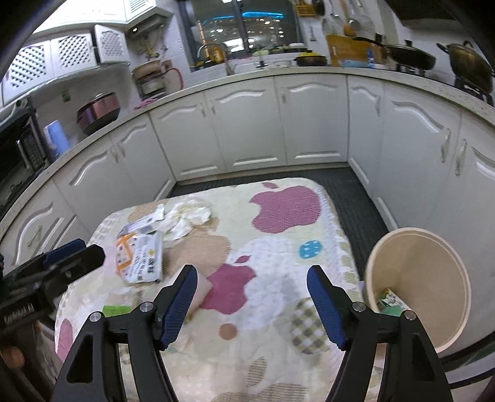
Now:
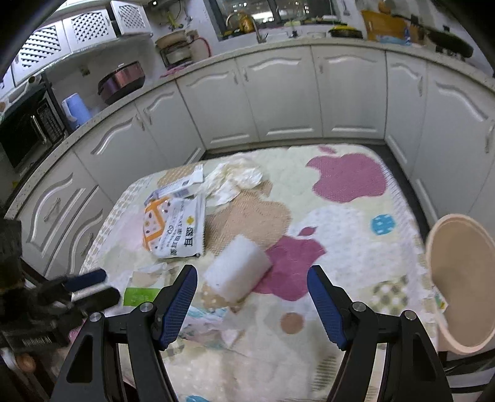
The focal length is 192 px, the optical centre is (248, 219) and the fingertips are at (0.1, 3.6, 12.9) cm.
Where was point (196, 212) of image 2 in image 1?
[155, 246]
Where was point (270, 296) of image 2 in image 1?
[211, 310]
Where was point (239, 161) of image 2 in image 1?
[191, 202]
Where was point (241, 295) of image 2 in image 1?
[190, 310]
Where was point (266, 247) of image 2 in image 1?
[209, 273]
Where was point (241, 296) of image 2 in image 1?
[190, 311]
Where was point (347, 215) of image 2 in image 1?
[278, 244]
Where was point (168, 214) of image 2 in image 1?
[135, 247]
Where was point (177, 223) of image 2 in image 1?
[142, 254]
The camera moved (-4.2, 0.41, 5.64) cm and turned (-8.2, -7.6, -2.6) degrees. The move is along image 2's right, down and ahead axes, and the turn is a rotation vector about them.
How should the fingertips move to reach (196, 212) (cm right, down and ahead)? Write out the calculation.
Match in image 1: (155, 246)
Lens distortion: too large to triangulate
Depth ≈ 22.9 cm
Right of the camera ≈ -6.5 cm
Down from the camera ≈ -0.8 cm
Offset = (right, down, depth) − fingertips = (-6.5, -0.8, 22.9) − (0.1, 3.6, 12.9) = (-6.6, -4.4, 10.0) cm
Would the fingertips close on that exact spot? no
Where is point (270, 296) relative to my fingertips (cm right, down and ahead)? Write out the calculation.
Match in image 1: (211, 310)
Lens distortion: too large to triangulate
Depth ≈ 17.8 cm
Right of the camera ≈ 2.1 cm
Down from the camera ≈ 7.6 cm
Offset = (right, down, depth) − fingertips = (2.1, 7.6, 17.8) − (0.1, 3.6, 12.9) = (2.0, 4.0, 4.9) cm
Would the fingertips close on that exact spot? no
